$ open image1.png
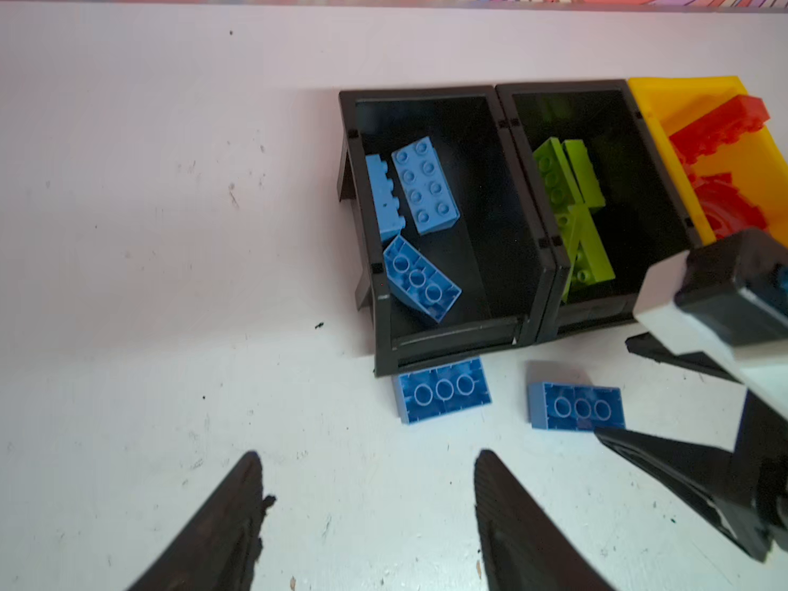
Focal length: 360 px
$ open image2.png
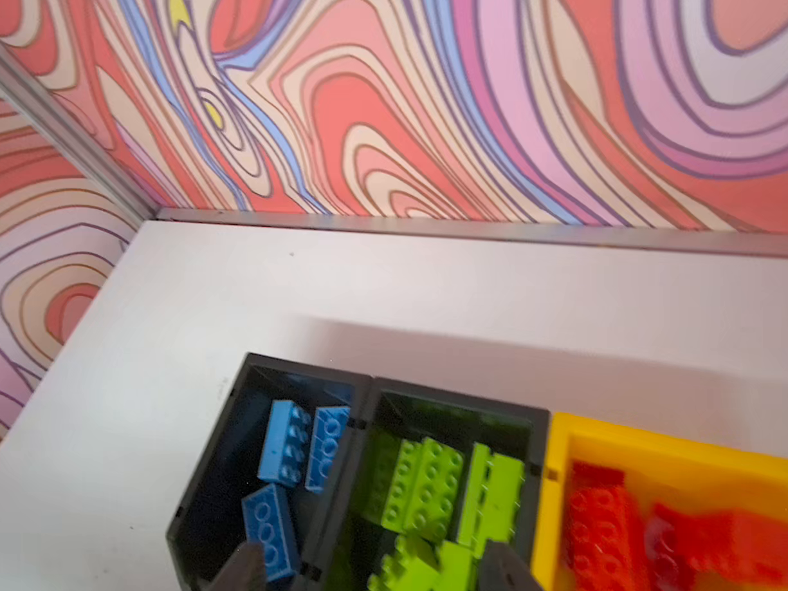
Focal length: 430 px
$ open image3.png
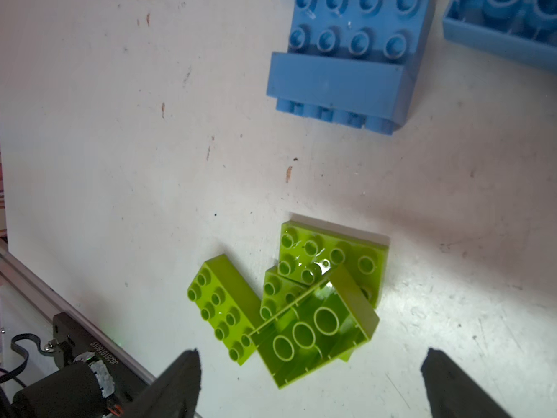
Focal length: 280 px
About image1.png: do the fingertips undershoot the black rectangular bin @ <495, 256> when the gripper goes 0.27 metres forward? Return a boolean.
false
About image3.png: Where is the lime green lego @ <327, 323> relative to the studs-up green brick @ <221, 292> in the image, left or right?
right
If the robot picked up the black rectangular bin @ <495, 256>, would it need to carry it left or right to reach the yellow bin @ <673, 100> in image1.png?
right
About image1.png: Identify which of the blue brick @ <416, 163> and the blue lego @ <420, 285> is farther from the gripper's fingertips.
the blue brick
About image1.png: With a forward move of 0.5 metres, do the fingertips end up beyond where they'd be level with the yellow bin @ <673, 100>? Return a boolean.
true
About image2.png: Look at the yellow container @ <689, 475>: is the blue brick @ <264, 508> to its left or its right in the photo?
left
